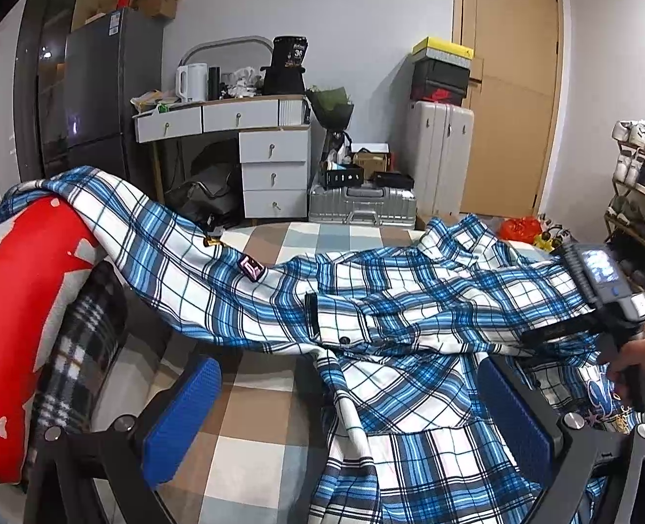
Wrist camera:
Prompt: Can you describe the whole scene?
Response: A blue, white and black plaid shirt is spread across a bed with checked bedding, with a red and white pillow at the left. Gripper jaws with blue pads reach in from the bottom, and a hand holds a dark device with a small screen at the right. Behind the bed are a white desk with drawers, silver and white cases, a wooden door and a rack of shoes.

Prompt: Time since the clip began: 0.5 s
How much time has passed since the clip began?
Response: 0.5 seconds have passed since the clip began.

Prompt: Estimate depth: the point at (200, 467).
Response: Around 0.19 m.

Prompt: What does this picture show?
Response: It shows a plaid shirt lying on a bed in a room, with gripper jaws in the foreground and a hand holding a dark device at the right.

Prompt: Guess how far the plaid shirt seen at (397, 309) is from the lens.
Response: Around 0.36 m.

